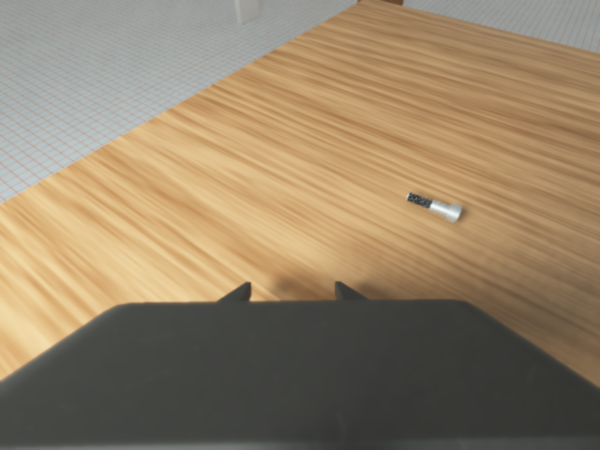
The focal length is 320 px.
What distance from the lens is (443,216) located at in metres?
0.210

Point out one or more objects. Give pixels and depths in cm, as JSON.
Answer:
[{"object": "bolt", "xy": [437, 207], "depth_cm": 20.9}]

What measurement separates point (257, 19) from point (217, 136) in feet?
7.309

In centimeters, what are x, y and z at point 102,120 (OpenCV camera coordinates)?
(-83.9, -44.5, 134.2)

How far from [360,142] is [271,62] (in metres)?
0.163

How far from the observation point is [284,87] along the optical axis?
0.317 meters

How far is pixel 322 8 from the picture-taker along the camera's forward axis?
2.219m

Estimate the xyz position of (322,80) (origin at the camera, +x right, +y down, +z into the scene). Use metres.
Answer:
(0.024, -0.151, 0.328)

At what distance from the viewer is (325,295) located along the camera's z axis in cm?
17.7

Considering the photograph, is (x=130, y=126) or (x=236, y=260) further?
(x=130, y=126)

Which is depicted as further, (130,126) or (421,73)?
(130,126)

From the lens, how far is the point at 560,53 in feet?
1.244

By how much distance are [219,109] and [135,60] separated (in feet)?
5.854

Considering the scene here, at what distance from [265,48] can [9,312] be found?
195.4 cm

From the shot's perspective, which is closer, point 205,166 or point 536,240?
point 536,240

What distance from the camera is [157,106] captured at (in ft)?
4.648

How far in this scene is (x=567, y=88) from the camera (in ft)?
1.075

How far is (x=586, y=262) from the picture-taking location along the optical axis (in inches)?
7.65
